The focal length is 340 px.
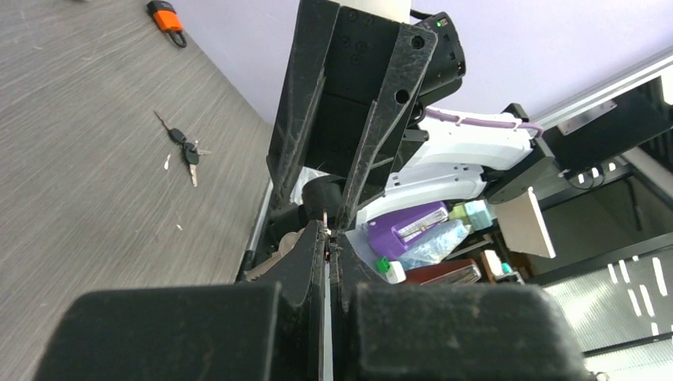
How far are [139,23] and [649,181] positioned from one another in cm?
482.2

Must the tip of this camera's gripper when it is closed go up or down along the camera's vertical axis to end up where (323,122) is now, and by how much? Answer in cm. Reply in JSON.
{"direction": "up", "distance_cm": 6.2}

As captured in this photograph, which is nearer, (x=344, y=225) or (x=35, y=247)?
(x=344, y=225)

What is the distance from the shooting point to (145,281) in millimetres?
339

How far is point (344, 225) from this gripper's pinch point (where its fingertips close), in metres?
0.011

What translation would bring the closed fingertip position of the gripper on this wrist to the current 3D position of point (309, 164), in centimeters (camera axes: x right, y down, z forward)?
(-1.5, -3.6, 8.3)

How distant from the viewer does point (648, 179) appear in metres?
3.663

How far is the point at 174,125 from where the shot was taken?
476mm

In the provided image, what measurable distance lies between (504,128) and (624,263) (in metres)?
4.196

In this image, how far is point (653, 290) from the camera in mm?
3294

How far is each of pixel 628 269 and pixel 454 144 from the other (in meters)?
4.258

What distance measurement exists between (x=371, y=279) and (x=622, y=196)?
199.52 inches

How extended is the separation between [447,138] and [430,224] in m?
0.514

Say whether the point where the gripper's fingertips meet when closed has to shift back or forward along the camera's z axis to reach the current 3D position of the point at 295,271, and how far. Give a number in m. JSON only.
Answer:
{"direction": "back", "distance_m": 0.058}

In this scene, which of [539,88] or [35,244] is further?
[539,88]

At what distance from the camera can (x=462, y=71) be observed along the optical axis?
28.4 cm

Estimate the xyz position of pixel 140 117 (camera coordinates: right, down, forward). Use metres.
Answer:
(-0.247, -0.092, 0.429)

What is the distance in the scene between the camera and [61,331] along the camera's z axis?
0.032 meters

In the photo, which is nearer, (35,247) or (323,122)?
(323,122)

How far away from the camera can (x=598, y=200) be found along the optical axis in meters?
4.033

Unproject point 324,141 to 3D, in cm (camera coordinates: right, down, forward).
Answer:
(-0.8, -3.2, 22.4)

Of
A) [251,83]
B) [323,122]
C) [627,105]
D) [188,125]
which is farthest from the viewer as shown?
[627,105]

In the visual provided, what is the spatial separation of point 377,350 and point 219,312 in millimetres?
15

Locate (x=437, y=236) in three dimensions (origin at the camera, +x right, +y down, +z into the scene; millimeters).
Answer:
(263, 119, 892)

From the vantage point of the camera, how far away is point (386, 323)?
3.3 cm

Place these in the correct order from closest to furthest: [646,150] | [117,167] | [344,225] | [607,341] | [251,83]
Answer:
[344,225], [117,167], [251,83], [607,341], [646,150]

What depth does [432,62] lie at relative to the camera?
0.896 feet
